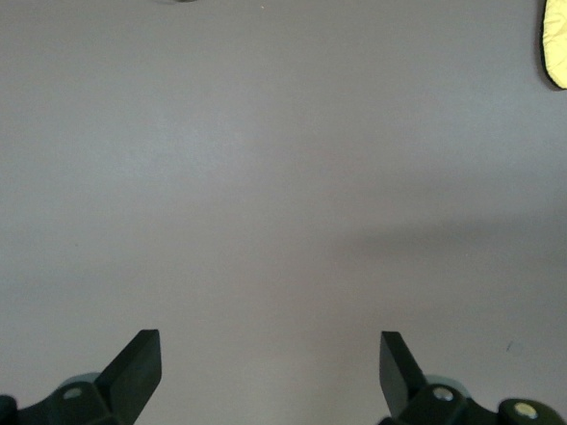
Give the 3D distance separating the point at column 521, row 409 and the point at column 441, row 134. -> 54.9 cm
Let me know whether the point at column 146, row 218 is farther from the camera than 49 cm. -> Yes
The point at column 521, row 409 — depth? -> 9.5 cm
